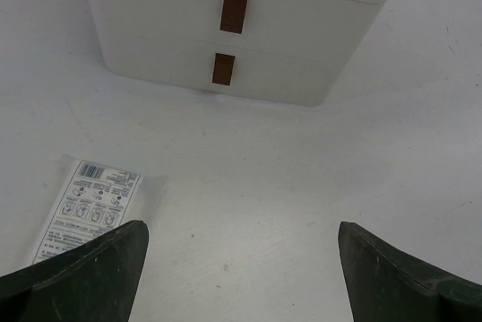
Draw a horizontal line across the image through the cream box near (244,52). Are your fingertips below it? Yes.
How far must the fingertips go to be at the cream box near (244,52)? 261 millimetres.
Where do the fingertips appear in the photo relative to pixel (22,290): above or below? Above.
